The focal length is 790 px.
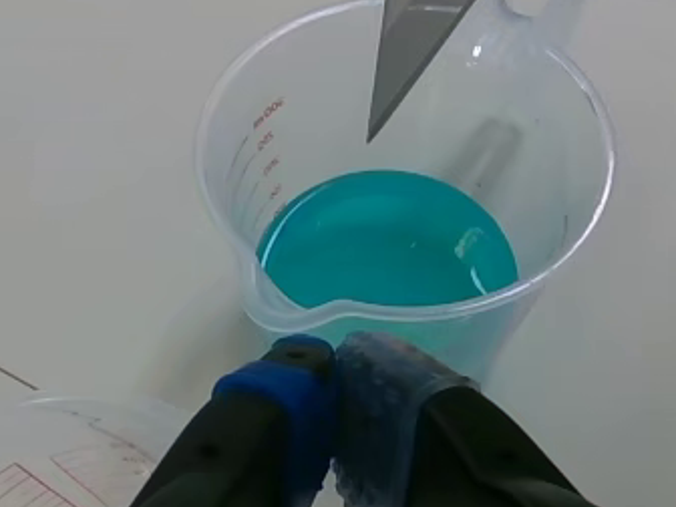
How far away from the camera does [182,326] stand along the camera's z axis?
10.69 inches

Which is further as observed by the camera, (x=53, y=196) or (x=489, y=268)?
(x=53, y=196)

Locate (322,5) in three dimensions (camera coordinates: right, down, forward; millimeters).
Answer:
(-7, -105, 351)

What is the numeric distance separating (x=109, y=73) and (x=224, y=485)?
0.918 feet

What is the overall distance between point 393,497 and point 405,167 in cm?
17.3

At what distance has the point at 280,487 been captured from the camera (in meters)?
0.105

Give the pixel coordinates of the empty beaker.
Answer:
[35,497]

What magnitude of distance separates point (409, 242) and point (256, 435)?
166 millimetres

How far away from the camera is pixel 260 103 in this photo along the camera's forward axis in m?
0.232

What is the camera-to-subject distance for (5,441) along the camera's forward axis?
0.809 feet

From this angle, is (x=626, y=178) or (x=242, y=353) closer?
(x=242, y=353)

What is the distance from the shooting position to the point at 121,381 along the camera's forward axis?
26.1 cm

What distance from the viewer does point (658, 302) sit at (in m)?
0.273

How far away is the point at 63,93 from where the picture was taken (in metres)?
0.327

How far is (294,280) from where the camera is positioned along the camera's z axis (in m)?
0.247

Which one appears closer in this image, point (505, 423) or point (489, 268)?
point (505, 423)

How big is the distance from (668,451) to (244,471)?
0.196m

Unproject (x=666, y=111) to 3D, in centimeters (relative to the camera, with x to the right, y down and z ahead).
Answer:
(12.2, -5.2, 31.5)
